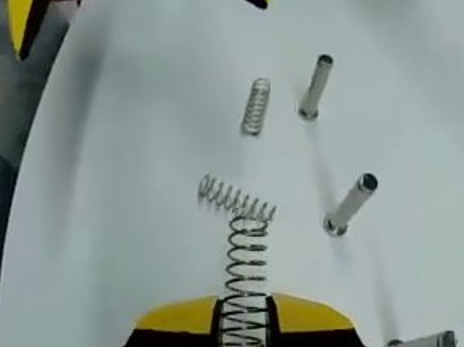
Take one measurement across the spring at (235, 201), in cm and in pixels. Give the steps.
Physical size ~ 5.2 cm
Edge pixels: (200, 185), (271, 218)
Apparent size = sqrt((271 - 200)**2 + (218 - 185)**2) = 78 px
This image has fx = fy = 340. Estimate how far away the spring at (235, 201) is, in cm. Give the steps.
Depth = focal length * physical size / apparent size = 340 * 5.2 / 78 = 22.7 cm
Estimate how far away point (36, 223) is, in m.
0.201
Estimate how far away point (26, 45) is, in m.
0.135
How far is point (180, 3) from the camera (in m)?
0.373
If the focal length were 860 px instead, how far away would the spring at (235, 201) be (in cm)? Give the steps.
Depth = focal length * physical size / apparent size = 860 * 5.2 / 78 = 57.3 cm
